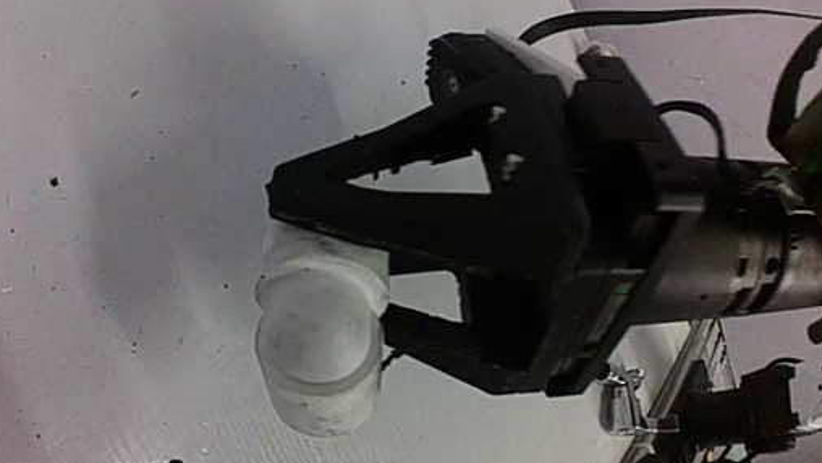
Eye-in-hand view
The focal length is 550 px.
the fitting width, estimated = 3.3 cm
